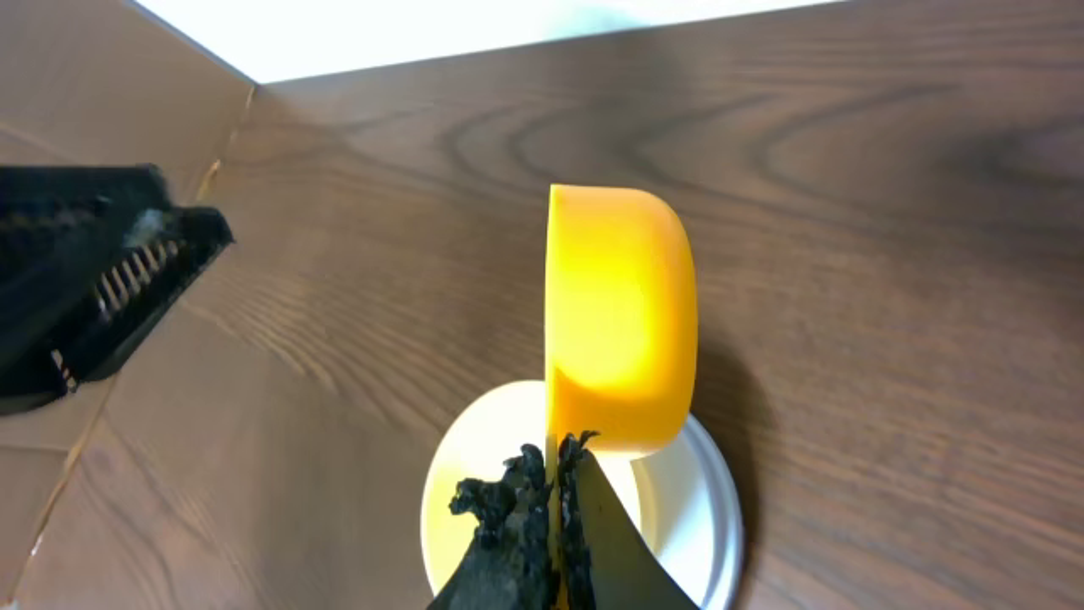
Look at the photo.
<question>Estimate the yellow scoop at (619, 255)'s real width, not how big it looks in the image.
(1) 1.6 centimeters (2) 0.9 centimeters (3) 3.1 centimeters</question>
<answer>3</answer>
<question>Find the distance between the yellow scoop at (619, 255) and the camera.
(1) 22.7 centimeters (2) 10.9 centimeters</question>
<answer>2</answer>
